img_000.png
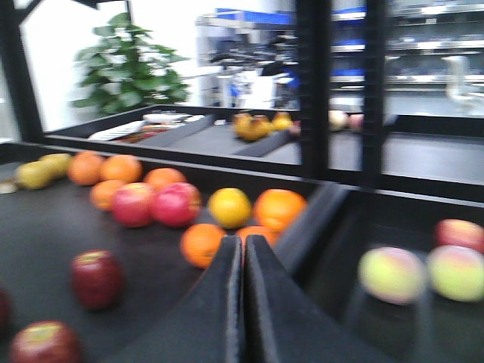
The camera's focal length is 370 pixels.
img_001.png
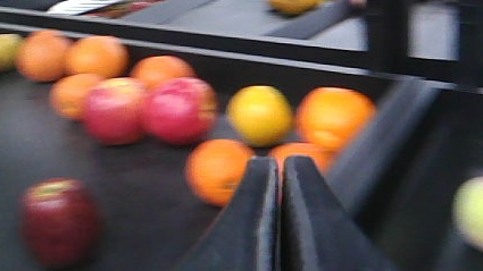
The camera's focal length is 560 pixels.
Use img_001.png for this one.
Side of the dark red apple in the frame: left.
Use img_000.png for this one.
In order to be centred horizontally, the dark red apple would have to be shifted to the right.
